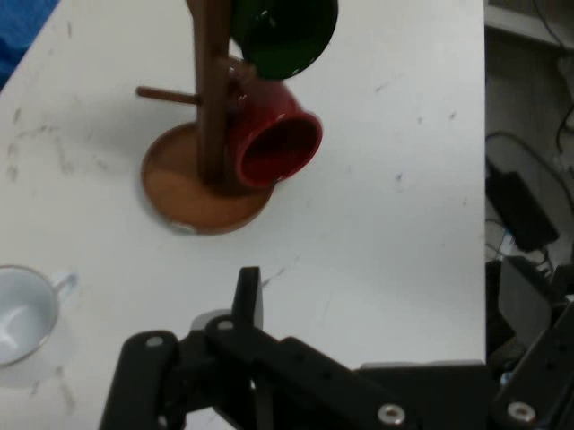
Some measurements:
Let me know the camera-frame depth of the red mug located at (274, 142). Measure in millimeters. 588 millimeters from the camera.
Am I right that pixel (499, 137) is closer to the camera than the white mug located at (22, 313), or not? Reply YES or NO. NO
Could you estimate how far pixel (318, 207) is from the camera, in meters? Depth: 0.613 meters.
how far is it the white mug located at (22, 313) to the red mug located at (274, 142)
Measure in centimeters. It comes to 29.8 centimeters.
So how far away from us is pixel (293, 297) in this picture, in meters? Approximately 0.555 meters.
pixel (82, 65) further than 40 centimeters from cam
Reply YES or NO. YES
